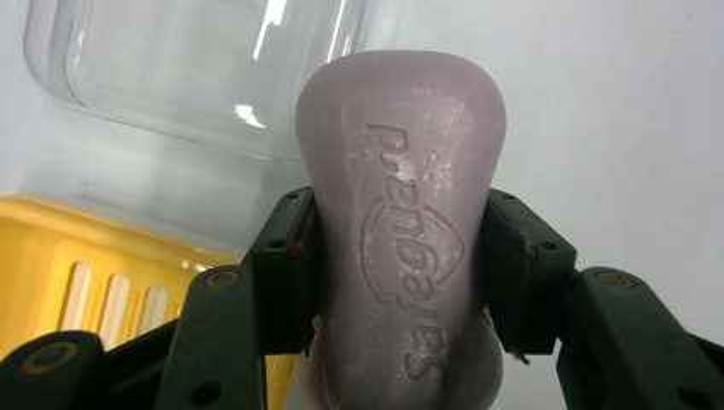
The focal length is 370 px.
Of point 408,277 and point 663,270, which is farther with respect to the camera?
point 663,270

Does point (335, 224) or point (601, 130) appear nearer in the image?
point (335, 224)

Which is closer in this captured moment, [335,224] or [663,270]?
[335,224]

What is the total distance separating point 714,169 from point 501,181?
85mm

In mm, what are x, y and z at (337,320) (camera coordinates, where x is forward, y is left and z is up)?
(73, 5, -23)

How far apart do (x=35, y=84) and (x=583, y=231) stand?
0.25m

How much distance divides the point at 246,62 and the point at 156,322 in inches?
4.65

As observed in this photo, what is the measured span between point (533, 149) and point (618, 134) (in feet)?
0.11

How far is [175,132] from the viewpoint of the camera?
0.16 meters

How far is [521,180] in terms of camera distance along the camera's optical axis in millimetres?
154

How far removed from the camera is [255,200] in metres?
0.16

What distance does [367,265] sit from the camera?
0.235ft

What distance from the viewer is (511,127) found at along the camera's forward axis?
0.503 feet

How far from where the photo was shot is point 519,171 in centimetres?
15.4

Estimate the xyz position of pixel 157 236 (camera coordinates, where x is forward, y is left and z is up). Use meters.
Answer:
(0.133, 0.074, -0.011)

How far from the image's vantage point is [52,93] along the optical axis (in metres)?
0.16

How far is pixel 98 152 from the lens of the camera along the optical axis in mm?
164

